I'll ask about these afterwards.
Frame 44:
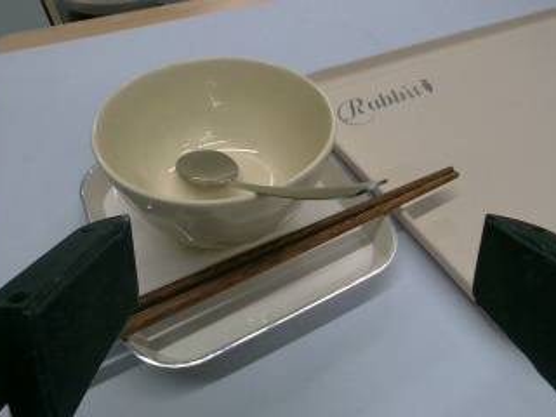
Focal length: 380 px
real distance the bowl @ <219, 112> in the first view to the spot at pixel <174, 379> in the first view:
0.16 metres
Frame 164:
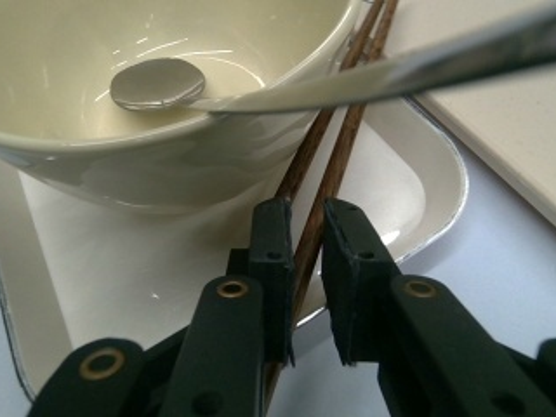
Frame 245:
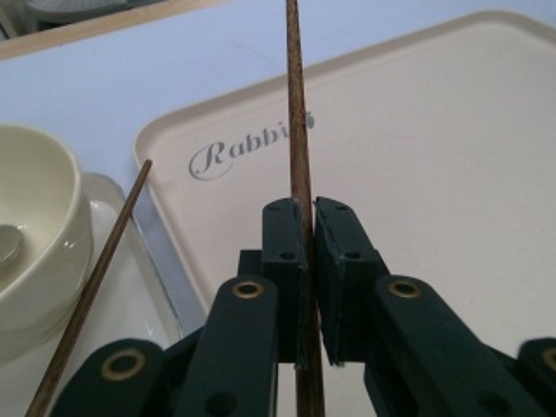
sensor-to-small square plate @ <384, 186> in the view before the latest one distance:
0.14 metres
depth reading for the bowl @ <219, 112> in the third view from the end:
0.24 metres
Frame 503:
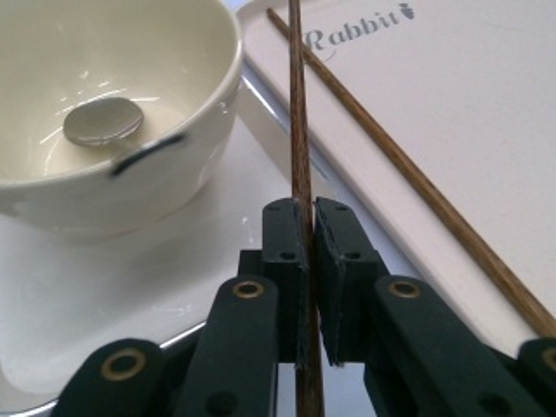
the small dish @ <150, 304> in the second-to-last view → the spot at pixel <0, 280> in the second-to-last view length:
0.08 metres
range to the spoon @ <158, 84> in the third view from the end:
0.15 metres
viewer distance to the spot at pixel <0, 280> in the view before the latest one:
0.18 metres
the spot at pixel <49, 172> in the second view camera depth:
0.09 metres
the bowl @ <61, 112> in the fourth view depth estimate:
0.18 metres
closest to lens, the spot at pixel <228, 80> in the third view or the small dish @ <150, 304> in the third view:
The small dish @ <150, 304> in the third view
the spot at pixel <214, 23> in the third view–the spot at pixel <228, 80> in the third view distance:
0.11 metres
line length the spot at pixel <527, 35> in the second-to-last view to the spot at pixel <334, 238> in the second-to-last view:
0.39 metres
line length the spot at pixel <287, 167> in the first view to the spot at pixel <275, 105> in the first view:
0.04 metres
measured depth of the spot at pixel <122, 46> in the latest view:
0.18 metres
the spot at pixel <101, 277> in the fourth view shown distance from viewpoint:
0.15 metres
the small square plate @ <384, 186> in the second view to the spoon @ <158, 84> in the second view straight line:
0.10 metres
